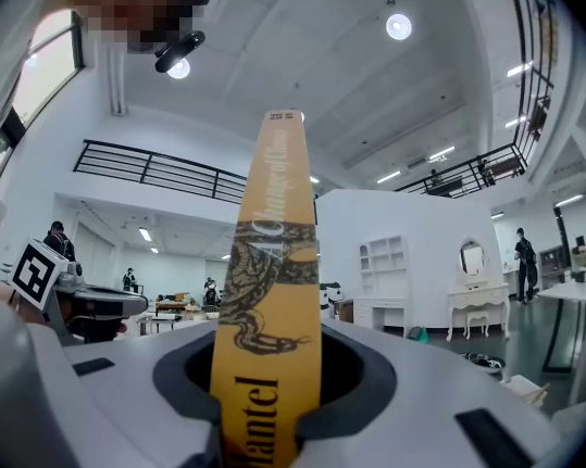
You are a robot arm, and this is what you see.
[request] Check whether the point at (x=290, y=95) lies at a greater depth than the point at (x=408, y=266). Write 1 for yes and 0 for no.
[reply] 1
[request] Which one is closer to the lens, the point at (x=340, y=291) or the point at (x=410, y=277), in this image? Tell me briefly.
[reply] Looks like the point at (x=410, y=277).
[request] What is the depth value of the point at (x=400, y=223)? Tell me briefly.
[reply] 9.4 ft.
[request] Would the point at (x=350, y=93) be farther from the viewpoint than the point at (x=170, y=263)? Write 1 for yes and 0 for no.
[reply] 0
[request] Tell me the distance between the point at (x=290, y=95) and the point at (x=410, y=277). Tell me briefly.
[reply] Close to 16.3 ft.
